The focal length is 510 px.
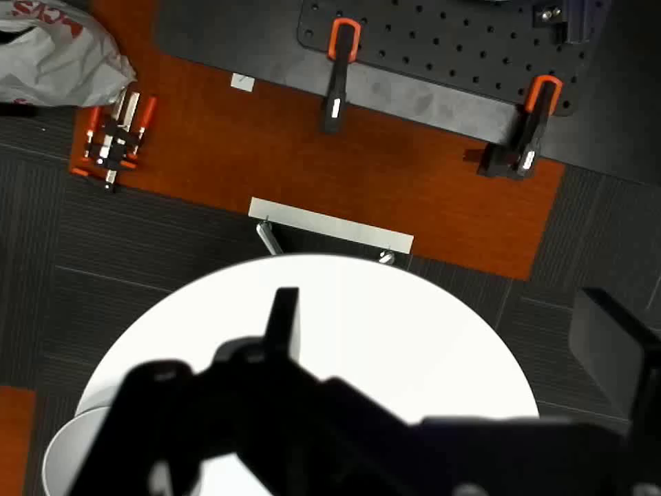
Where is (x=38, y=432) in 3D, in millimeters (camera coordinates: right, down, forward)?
(-799, 507, 1397)

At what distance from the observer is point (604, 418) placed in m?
1.500

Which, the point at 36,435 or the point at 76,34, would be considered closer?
the point at 76,34

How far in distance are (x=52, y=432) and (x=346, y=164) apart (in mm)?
1084

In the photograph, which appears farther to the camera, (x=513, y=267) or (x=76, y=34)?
(x=513, y=267)

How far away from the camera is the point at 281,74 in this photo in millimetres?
542

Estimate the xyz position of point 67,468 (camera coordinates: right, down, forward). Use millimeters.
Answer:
(-294, 247, 570)

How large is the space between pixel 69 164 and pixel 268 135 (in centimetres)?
49.4

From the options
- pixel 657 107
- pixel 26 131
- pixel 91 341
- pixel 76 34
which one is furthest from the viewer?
pixel 91 341

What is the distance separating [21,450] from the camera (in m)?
1.404

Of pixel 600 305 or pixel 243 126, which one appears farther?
pixel 243 126

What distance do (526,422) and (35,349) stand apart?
1.526m

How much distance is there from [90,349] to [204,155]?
2.007 feet

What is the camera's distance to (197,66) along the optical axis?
1.221m

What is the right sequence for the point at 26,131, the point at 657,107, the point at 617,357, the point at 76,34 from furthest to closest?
the point at 26,131
the point at 76,34
the point at 657,107
the point at 617,357

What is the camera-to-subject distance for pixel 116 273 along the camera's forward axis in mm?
1324

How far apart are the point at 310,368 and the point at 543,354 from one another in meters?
1.070

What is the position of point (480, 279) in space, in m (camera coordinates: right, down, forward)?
(0.418, 0.087, 1.395)

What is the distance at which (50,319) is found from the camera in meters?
1.344

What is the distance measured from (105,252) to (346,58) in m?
1.012

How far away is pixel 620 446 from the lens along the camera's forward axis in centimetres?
7.9

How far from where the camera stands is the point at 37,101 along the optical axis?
1.107m

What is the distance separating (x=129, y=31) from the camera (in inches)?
47.10
